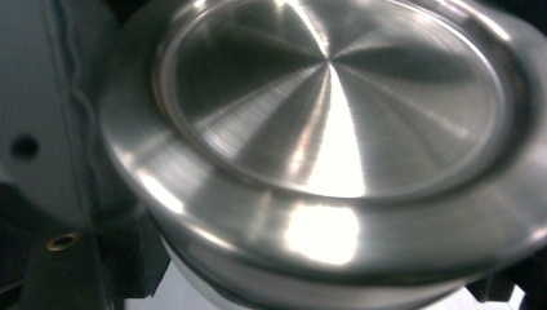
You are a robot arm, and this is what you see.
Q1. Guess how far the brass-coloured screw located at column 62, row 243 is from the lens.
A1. Roughly 2.5 inches

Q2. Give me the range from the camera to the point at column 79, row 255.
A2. Roughly 2.4 inches

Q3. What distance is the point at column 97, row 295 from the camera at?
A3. Roughly 2.1 inches

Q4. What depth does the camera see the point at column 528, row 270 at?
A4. Roughly 2.6 inches

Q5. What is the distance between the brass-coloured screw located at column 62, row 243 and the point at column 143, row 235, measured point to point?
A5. Roughly 0.7 inches

